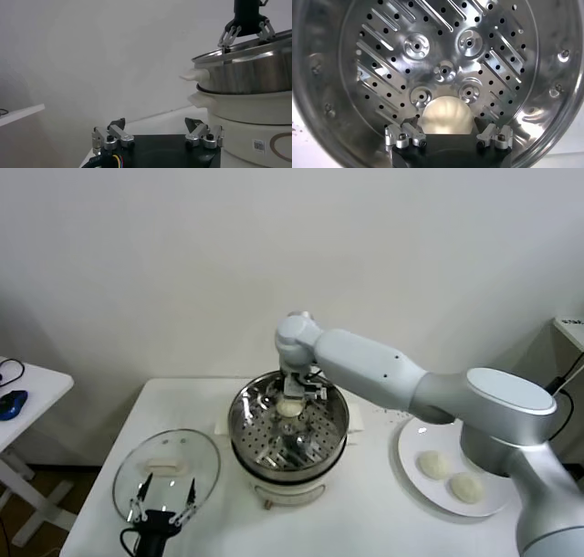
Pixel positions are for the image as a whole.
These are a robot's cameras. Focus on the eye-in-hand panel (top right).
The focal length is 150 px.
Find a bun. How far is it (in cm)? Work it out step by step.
Location: (444, 114)
Opposite edges: (422, 114), (472, 115)
Span in the image = sqrt((472 - 422)**2 + (115 - 114)**2) = 50 px
True span ~ 7.9 cm
Distance from the camera = focal length * true span / span in the image = 150 * 7.9 / 50 = 23.7 cm
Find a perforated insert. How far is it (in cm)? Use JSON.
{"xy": [442, 68], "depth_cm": 21.4}
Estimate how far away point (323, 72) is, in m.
0.17
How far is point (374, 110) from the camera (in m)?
0.23
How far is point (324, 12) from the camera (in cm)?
15.0
